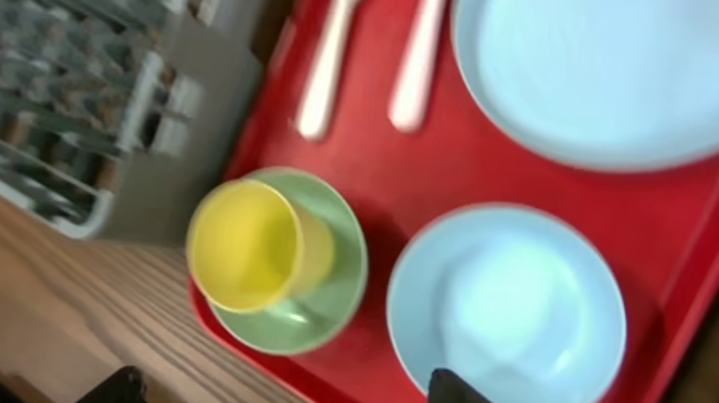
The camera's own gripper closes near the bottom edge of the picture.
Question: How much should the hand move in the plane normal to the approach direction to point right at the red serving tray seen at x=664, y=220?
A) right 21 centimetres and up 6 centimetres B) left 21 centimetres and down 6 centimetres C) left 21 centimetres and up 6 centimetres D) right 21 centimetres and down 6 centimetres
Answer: D) right 21 centimetres and down 6 centimetres

